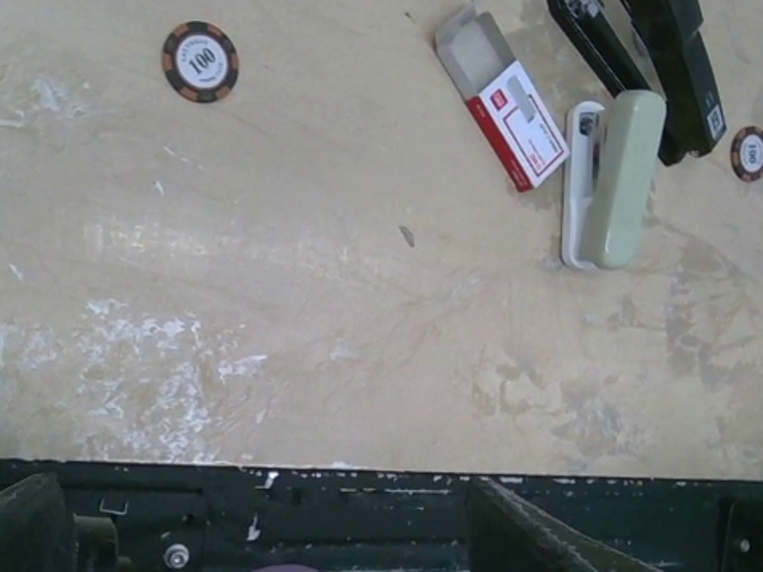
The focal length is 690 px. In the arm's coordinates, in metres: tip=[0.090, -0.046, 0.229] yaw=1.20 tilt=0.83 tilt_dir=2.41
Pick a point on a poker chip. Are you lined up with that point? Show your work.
Poker chip: at (196, 50)
Where the gripper would land if lowered vertically: (123, 386)
Offset right in the image ≈ 0.037 m
Offset up in the image ≈ 0.172 m
Image right, in the arm's axes = (cos(yaw), sin(yaw)) = (cos(1.20), sin(1.20)) = (0.362, 0.932)
Image up, in the arm's axes = (-sin(yaw), cos(yaw)) = (-0.932, 0.362)
Move = offset right × image right + offset up × image up = 0.037 × (0.362, 0.932) + 0.172 × (-0.932, 0.362) = (-0.147, 0.097) m
Target = tip + move = (0.090, -0.046) + (-0.147, 0.097) = (-0.057, 0.051) m
Length of the move = √((-0.147)² + 0.097²) = 0.176 m
Lined up (within 0.02 m)? 0.176 ≥ 0.02, so no
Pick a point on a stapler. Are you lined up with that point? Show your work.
Stapler: at (683, 87)
Where the gripper would land if lowered vertically: (123, 386)
Offset right in the image ≈ 0.334 m
Offset up in the image ≈ 0.181 m
Image right, in the arm's axes = (cos(yaw), sin(yaw)) = (cos(1.20), sin(1.20)) = (0.362, 0.932)
Image up, in the arm's axes = (-sin(yaw), cos(yaw)) = (-0.932, 0.362)
Move = offset right × image right + offset up × image up = 0.334 × (0.362, 0.932) + 0.181 × (-0.932, 0.362) = (-0.048, 0.377) m
Target = tip + move = (0.090, -0.046) + (-0.048, 0.377) = (0.042, 0.331) m
Length of the move = √((-0.048)² + 0.377²) = 0.380 m
Lined up (within 0.02 m)? 0.380 ≥ 0.02, so no
